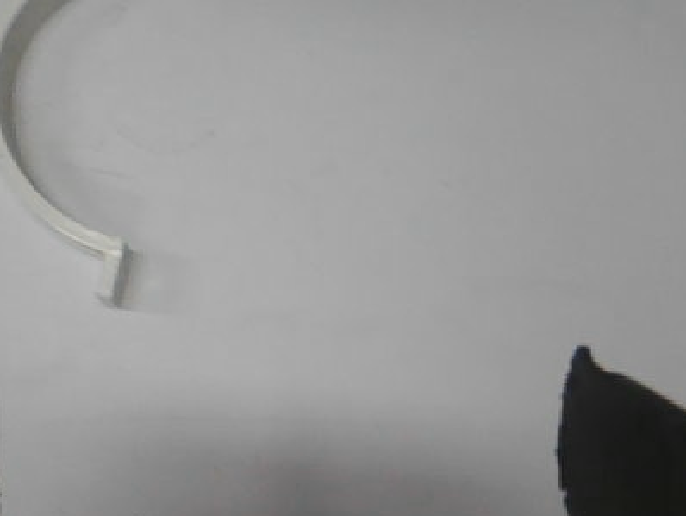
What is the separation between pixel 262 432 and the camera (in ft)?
0.961

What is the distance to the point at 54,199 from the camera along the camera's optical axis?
0.986ft

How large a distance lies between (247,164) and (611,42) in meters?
0.150

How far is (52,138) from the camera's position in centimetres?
30.5

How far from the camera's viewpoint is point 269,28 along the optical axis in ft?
1.060

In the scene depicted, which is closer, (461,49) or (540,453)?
(540,453)

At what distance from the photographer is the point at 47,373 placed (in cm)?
28.8

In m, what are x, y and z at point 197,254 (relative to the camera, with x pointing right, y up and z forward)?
(-0.053, 0.001, 0.302)

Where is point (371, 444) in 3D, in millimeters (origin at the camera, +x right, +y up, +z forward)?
(10, -64, 297)

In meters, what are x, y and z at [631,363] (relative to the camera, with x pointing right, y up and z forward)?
(0.102, -0.037, 0.313)

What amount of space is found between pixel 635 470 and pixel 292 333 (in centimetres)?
20.9

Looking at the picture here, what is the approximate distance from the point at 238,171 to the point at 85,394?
97 mm

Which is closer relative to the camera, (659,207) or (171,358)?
(171,358)

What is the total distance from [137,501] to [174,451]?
0.020 metres

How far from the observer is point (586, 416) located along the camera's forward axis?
0.360 feet

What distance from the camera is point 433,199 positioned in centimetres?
31.7

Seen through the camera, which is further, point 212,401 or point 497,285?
point 497,285

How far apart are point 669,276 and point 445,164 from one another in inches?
3.54

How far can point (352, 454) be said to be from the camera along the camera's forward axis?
29.5 centimetres

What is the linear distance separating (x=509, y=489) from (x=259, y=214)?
0.424 feet

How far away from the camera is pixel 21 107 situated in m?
0.306
